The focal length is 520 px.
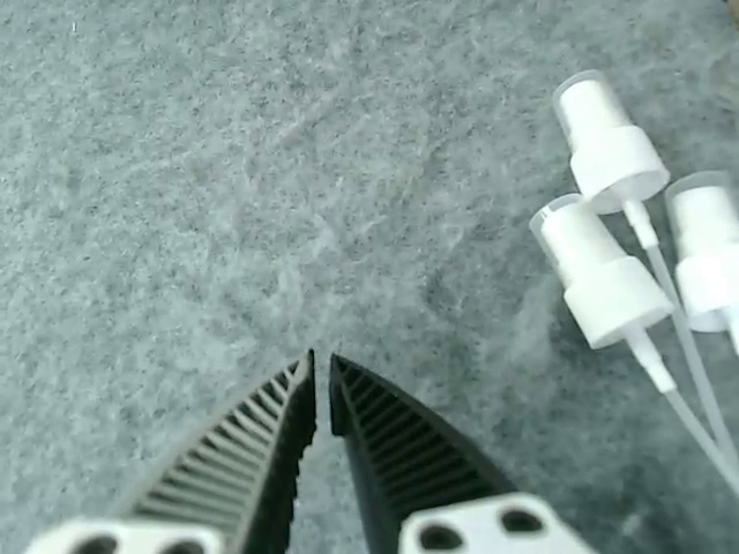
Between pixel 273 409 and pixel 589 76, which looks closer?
pixel 273 409

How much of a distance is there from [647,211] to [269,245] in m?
0.12

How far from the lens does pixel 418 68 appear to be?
0.19m

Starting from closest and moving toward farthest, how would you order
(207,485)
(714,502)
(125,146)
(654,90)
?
(207,485), (714,502), (654,90), (125,146)

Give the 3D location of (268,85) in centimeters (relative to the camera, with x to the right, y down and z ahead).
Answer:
(-4.0, -7.7, 20.7)

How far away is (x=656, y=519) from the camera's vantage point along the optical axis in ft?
0.43

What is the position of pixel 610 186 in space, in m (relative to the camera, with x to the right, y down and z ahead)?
(0.067, -0.026, 0.144)

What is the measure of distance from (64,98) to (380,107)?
149mm

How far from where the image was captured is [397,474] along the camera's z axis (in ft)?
0.29

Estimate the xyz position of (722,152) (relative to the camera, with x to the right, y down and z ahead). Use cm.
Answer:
(10.6, -3.8, 15.7)

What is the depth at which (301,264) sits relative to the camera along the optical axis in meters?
0.17

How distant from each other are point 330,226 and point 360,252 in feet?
0.05

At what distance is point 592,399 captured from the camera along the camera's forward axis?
14.3cm

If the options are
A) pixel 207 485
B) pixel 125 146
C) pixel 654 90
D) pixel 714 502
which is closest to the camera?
pixel 207 485

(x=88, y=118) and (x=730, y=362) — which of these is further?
(x=88, y=118)

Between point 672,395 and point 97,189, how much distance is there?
213 mm

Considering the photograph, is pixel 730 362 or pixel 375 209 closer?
pixel 730 362

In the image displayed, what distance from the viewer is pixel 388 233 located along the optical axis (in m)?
0.17

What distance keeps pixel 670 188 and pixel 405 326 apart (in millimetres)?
89

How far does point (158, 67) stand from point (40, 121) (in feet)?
0.20

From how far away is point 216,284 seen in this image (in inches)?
7.08

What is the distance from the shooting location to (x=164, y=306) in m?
0.18

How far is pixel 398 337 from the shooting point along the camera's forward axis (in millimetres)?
159
